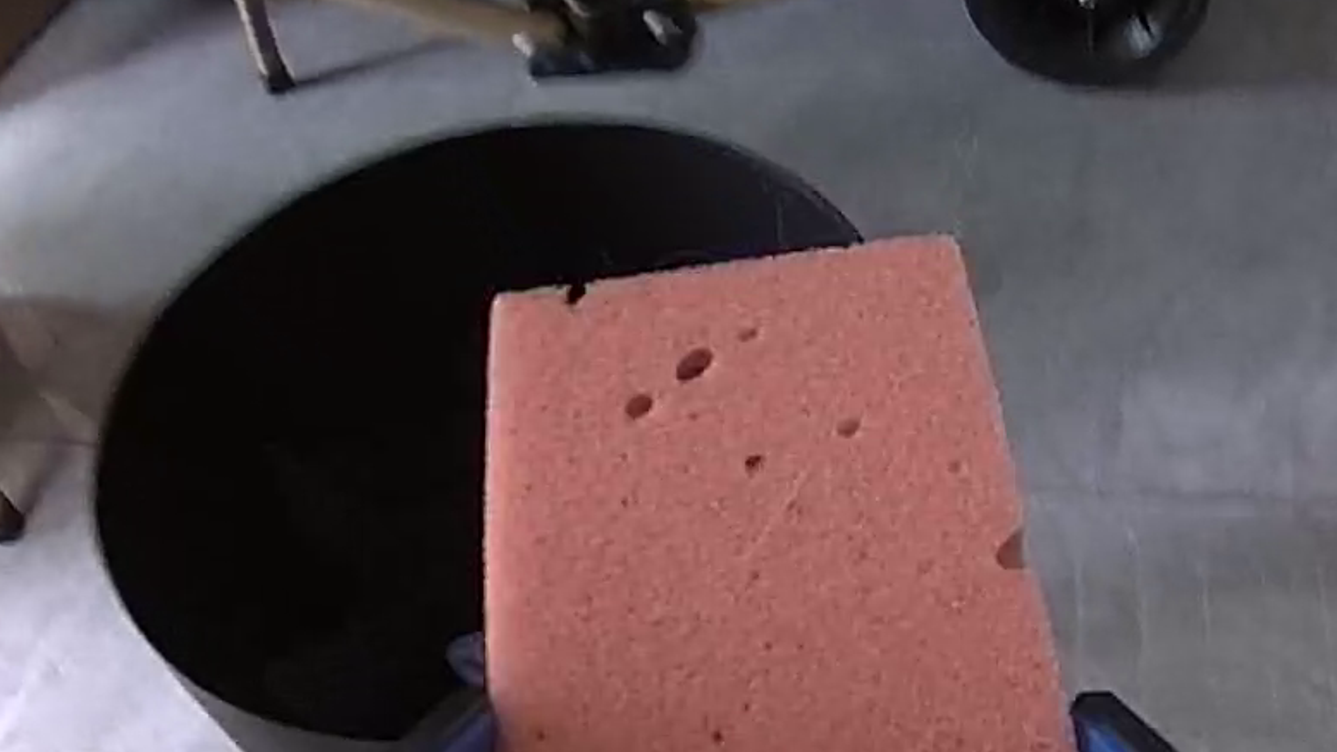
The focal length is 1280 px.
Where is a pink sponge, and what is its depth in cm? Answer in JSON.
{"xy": [770, 637], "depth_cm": 14.0}
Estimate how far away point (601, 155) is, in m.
0.39
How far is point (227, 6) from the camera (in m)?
1.01
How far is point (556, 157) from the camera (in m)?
0.40
